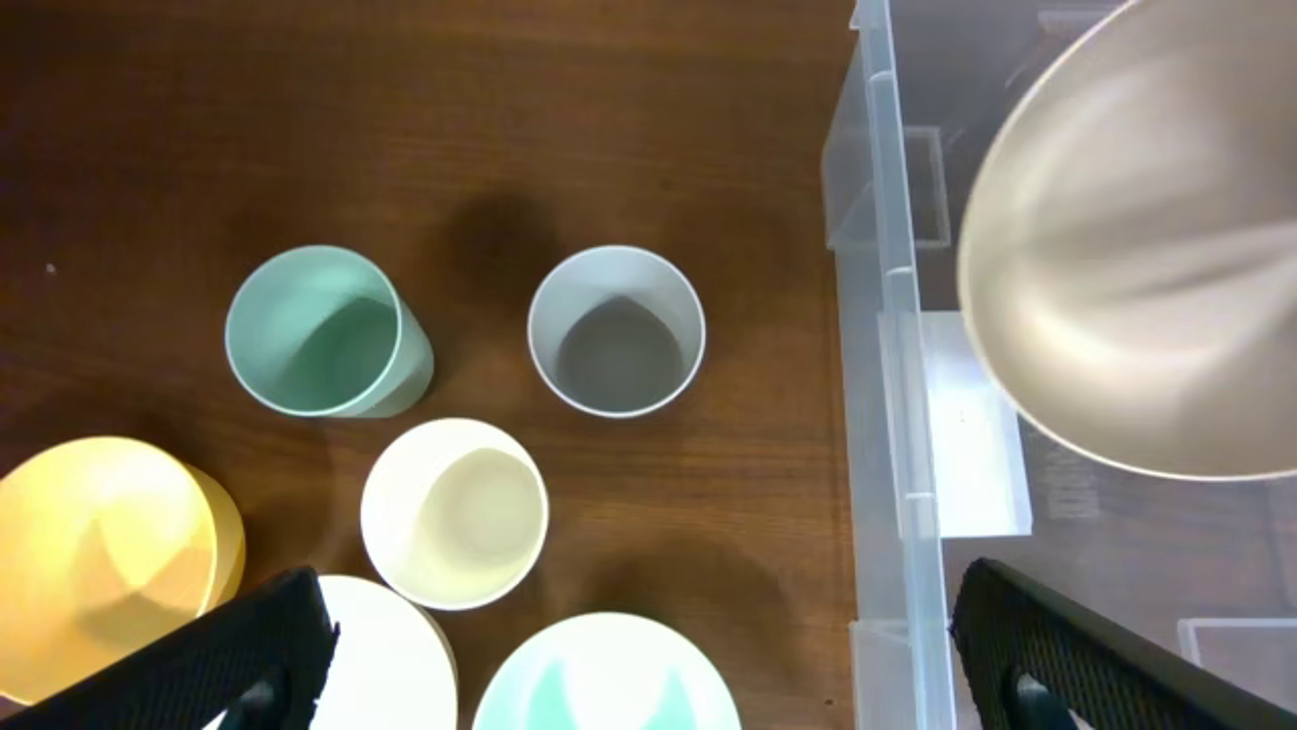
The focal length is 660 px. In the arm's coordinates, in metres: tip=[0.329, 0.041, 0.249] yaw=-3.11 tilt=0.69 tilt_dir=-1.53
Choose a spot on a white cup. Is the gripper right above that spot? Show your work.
White cup: at (615, 321)
Spot straight below the gripper: (649, 545)
Error right in the image ≈ -0.020 m
Error up in the image ≈ 0.121 m
Image right, in the arm's axes = (cos(yaw), sin(yaw)) = (cos(-3.11), sin(-3.11)) = (-1.000, -0.032)
Image up, in the arm's axes = (-sin(yaw), cos(yaw)) = (0.032, -1.000)
Move = error right × image right + error up × image up = -0.020 × (-1.000, -0.032) + 0.121 × (0.032, -1.000) = (0.024, -0.120) m
New position = tip + move = (0.329, 0.041) + (0.024, -0.120) = (0.353, -0.079) m
Length of the move = √(0.024² + (-0.120)²) = 0.122 m
Lined up (within 0.02 m)? 0.122 ≥ 0.02, so no
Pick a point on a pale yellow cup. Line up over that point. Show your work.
Pale yellow cup: at (118, 520)
Spot straight below the gripper: (649, 545)
Error right in the image ≈ -0.280 m
Error up in the image ≈ 0.010 m
Image right, in the arm's axes = (cos(yaw), sin(yaw)) = (cos(-3.11), sin(-3.11)) = (-1.000, -0.032)
Image up, in the arm's axes = (-sin(yaw), cos(yaw)) = (0.032, -1.000)
Move = error right × image right + error up × image up = -0.280 × (-1.000, -0.032) + 0.010 × (0.032, -1.000) = (0.280, -0.001) m
New position = tip + move = (0.329, 0.041) + (0.280, -0.001) = (0.609, 0.040) m
Length of the move = √(0.280² + (-0.001)²) = 0.280 m
Already lined up (within 0.02 m)? 0.280 ≥ 0.02, so no
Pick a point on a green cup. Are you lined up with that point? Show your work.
Green cup: at (327, 343)
Spot straight below the gripper: (649, 545)
Error right in the image ≈ -0.176 m
Error up in the image ≈ 0.104 m
Image right, in the arm's axes = (cos(yaw), sin(yaw)) = (cos(-3.11), sin(-3.11)) = (-1.000, -0.032)
Image up, in the arm's axes = (-sin(yaw), cos(yaw)) = (0.032, -1.000)
Move = error right × image right + error up × image up = -0.176 × (-1.000, -0.032) + 0.104 × (0.032, -1.000) = (0.179, -0.098) m
New position = tip + move = (0.329, 0.041) + (0.179, -0.098) = (0.508, -0.057) m
Length of the move = √(0.179² + (-0.098)²) = 0.204 m
Lined up (within 0.02 m)? 0.204 ≥ 0.02, so no
